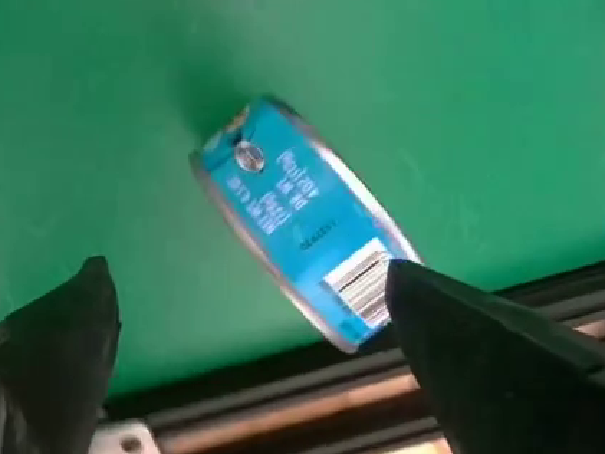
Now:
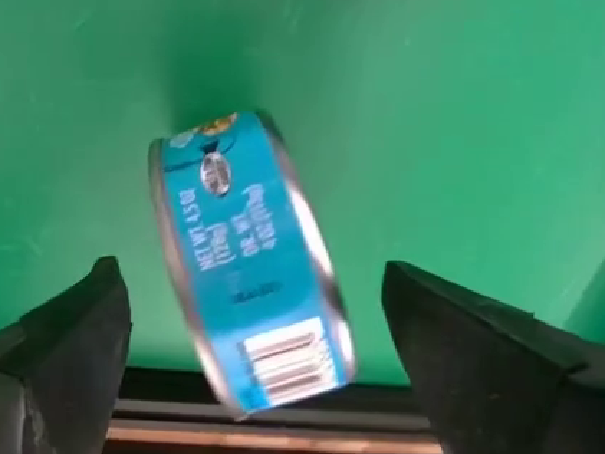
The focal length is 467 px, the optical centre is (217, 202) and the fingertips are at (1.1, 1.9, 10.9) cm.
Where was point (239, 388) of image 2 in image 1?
[337, 321]
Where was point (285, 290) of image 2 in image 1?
[340, 224]
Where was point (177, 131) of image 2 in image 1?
[204, 138]
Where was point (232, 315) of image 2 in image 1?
[305, 260]
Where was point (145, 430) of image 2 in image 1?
[279, 412]
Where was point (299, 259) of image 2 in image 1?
[342, 195]
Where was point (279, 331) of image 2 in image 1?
[349, 259]
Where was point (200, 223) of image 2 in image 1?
[253, 199]
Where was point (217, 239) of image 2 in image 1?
[271, 205]
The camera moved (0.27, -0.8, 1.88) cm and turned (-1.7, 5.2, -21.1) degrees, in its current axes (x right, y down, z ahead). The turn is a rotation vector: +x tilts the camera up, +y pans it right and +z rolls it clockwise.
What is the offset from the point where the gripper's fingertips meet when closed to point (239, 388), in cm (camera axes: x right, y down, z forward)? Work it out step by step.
In image 1: (337, 321)
Lens distortion: small
Without the rotation = (337, 321) rotated by (1.7, -5.2, 21.1) degrees = (246, 332)
Parallax in y = 332 - 388 = -56 px
Pixels from centre = 332 - 202 = 130 px
Depth = (focal length * move down - pixels from centre * move ahead) / parallax = (467 * (-0.8) - 130 * 1.88) / (-56) = (-373.6 - 244.4) / (-56) = -618 / (-56) = 11.0 cm
Right of the camera = (x - centre x) * depth / focal length = (239 - 217) * 11.0 / 467 = 0.5 cm
Down from the camera = (y - centre y) * depth / focal length = (388 - 202) * 11.0 / 467 = 4.4 cm
Offset = (right, down, depth) - fingertips = (0.5, 4.4, 11.0) - (1.1, 1.9, 10.9) = (-0.6, 2.5, 0.1) cm
Would the fingertips close on that exact spot? no
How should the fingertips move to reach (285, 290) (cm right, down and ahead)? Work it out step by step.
In image 1: (340, 224)
Lens distortion: small
Without the rotation = (340, 224) rotated by (1.7, -5.2, 21.1) degrees = (283, 244)
Parallax in y = 244 - 290 = -46 px
Pixels from centre = 244 - 202 = 42 px
Depth = (focal length * move down - pixels from centre * move ahead) / parallax = (467 * (-0.8) - 42 * 1.88) / (-46) = (-373.6 - 78.96) / (-46) = -452.56 / (-46) = 9.8 cm
Right of the camera = (x - centre x) * depth / focal length = (285 - 217) * 9.8 / 467 = 1.4 cm
Down from the camera = (y - centre y) * depth / focal length = (290 - 202) * 9.8 / 467 = 1.8 cm
Offset = (right, down, depth) - fingertips = (1.4, 1.8, 9.8) - (1.1, 1.9, 10.9) = (0.3, -0.1, -1.1) cm
Would the fingertips close on that exact spot? yes
